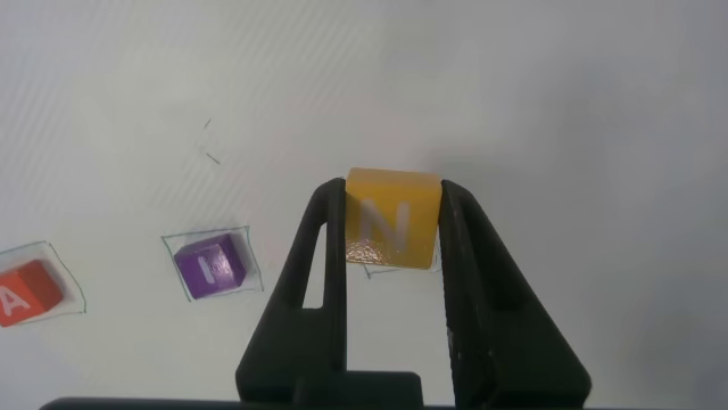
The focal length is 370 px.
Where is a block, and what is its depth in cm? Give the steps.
Pixel: (393, 197)
Endpoints: (387, 264), (395, 171)
Apparent size = √((395 − 387)² + (264 − 171)²) = 93 px
Actual size ≈ 3.2 cm
Depth = focal length × actual size ÷ apparent size = 370 × 3.2 ÷ 93 = 12.7 cm
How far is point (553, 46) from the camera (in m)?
0.200
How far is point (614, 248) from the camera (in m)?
0.239
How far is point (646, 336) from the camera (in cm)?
26.0
